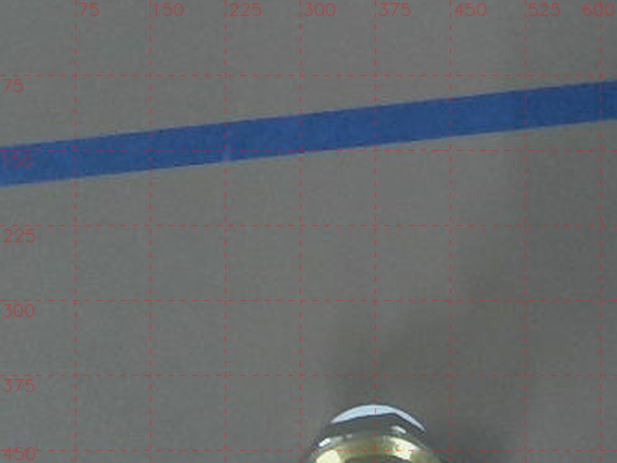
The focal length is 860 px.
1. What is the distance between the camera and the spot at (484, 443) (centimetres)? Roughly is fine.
23 cm
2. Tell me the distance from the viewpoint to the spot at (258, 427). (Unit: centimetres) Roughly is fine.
23 cm
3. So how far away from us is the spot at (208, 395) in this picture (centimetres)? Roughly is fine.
23 cm
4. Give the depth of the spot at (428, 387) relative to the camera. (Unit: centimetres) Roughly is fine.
23 cm
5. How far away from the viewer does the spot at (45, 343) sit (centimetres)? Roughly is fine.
23 cm
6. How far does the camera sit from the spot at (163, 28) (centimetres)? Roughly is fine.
22 cm
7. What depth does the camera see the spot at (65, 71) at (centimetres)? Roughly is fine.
23 cm
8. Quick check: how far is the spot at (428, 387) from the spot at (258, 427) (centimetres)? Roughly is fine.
5 cm
